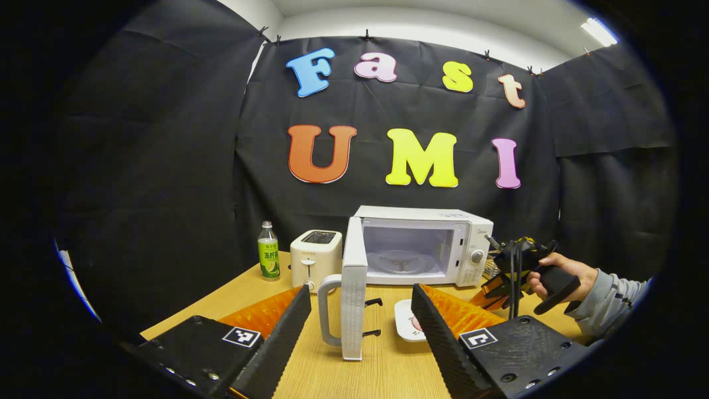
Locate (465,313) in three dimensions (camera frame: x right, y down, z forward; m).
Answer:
(0.062, 0.075, 0.092)

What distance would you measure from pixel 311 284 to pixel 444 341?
48.1cm

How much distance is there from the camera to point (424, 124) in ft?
2.99

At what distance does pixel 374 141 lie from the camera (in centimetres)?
91.8

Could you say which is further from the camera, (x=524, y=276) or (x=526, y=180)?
(x=526, y=180)

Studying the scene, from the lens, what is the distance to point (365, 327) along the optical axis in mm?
387

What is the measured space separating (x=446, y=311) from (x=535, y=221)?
46.96 inches

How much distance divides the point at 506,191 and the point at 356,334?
1.02m

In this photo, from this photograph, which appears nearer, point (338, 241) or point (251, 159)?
point (338, 241)

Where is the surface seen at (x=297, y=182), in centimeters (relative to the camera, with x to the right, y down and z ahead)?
(-25.4, -8.6, 91.8)

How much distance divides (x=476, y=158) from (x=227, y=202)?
3.945 ft

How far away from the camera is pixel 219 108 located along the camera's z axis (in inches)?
28.90

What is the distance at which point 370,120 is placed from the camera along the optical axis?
0.92 metres

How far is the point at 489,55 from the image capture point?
848 mm

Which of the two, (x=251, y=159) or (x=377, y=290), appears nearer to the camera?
(x=377, y=290)

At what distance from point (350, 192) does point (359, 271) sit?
27.84 inches

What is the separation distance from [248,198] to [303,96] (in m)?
0.62

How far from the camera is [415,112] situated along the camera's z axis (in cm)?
91.1

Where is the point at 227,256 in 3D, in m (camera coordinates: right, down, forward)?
(-0.606, 0.306, 0.843)

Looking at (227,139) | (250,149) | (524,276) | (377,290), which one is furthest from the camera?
(250,149)

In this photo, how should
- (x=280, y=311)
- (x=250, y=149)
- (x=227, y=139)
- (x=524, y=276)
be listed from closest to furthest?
(x=280, y=311)
(x=524, y=276)
(x=227, y=139)
(x=250, y=149)

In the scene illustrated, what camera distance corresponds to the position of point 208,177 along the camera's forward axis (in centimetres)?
74.8

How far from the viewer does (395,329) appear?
37.5cm
